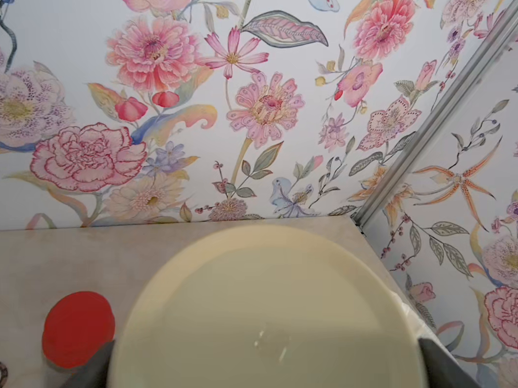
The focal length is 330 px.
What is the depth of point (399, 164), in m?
0.908
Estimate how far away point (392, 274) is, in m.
0.946
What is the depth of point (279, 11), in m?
0.498
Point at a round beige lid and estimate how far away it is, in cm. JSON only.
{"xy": [273, 290], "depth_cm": 9.7}
